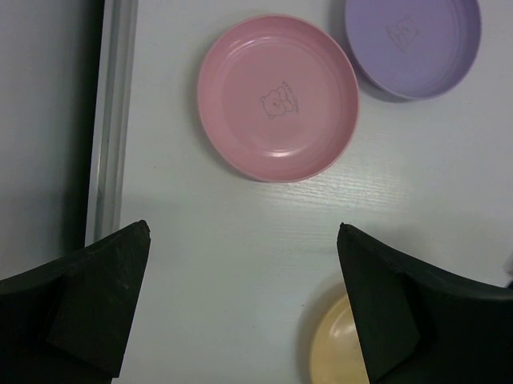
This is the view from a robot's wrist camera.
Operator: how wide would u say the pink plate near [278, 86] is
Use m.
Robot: 0.196m
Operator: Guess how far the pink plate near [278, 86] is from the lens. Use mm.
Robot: 390mm
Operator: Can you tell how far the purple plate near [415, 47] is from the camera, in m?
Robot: 0.426m
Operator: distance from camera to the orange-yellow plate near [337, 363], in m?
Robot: 0.419m
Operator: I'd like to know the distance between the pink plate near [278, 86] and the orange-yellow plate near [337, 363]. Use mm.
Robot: 373mm
